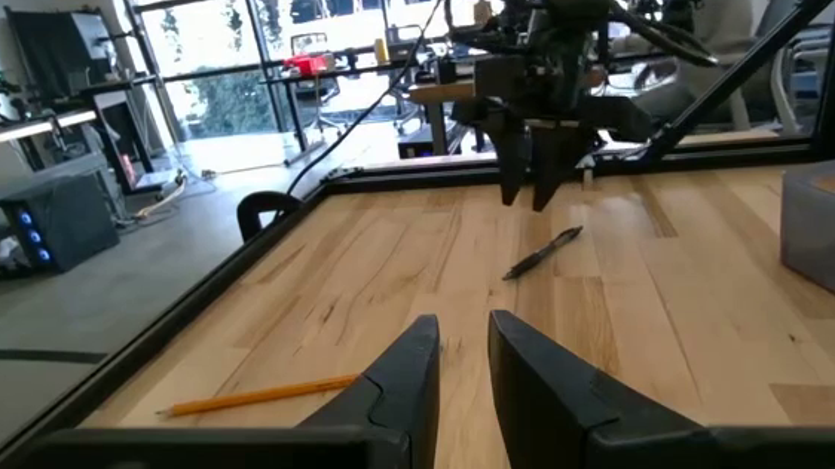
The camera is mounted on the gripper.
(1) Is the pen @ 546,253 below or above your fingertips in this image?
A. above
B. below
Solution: A
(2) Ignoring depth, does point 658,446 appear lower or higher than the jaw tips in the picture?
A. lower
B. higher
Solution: A
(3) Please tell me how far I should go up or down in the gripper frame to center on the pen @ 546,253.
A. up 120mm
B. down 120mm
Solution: B
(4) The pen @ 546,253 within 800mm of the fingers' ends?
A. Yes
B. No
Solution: A
